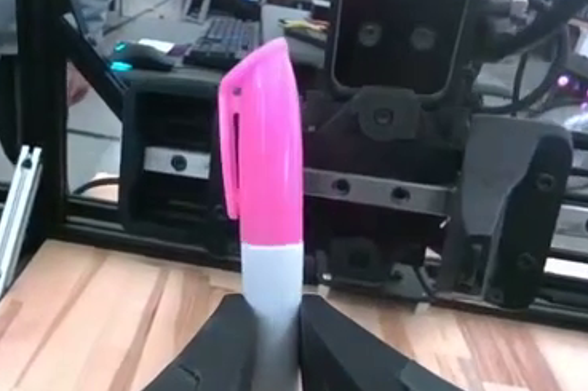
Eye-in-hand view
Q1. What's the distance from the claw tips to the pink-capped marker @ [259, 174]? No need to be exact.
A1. 3 cm

